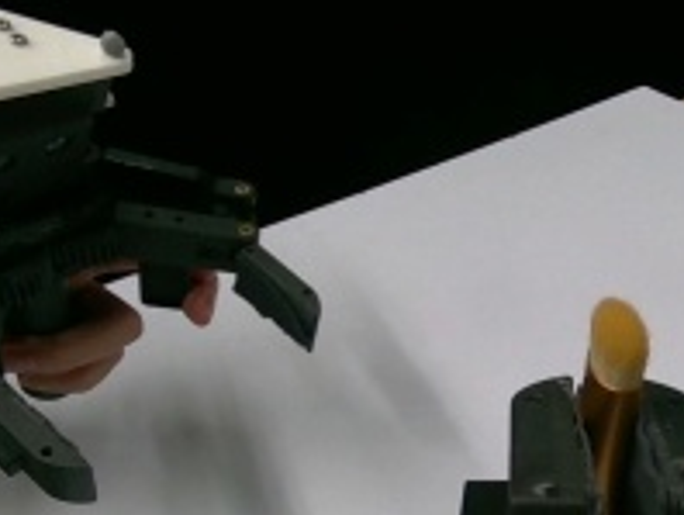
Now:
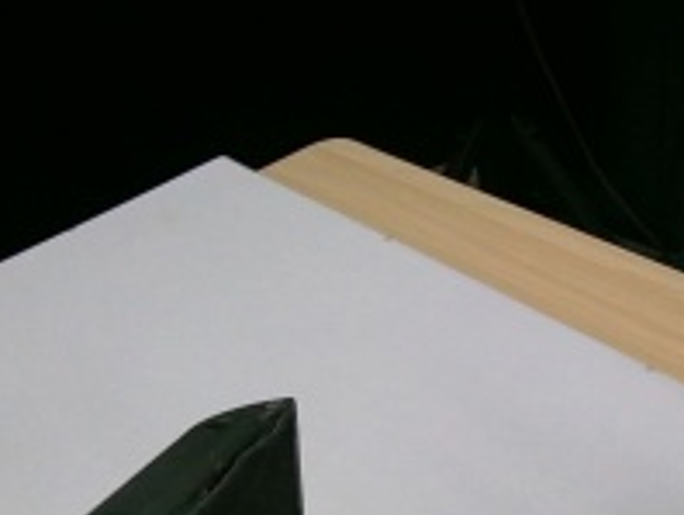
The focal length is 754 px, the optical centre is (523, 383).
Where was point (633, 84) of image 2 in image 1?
out of view
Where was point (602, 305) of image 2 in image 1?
out of view
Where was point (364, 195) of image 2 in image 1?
out of view
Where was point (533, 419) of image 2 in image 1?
out of view
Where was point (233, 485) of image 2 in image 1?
on the gripper
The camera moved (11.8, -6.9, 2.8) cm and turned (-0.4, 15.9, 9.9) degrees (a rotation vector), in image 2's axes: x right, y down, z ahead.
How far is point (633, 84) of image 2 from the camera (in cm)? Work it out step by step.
Match in image 1: out of view, so can't triangulate
Depth ≈ 137.3 cm
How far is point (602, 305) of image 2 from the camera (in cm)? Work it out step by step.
Match in image 1: out of view, so can't triangulate
Depth ≈ 43.5 cm
